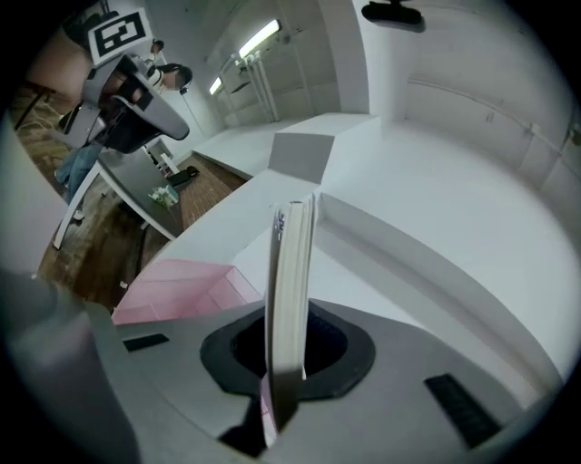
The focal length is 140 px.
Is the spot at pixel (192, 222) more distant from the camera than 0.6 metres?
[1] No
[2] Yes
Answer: 2
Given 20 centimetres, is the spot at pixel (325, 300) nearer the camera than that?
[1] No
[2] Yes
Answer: 1
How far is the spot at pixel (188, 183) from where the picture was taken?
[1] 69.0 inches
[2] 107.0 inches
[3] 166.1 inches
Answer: 1
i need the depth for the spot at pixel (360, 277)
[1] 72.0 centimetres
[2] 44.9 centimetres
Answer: 2
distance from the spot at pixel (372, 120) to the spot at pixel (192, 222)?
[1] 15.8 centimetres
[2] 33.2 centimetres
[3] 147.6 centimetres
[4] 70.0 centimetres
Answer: 3
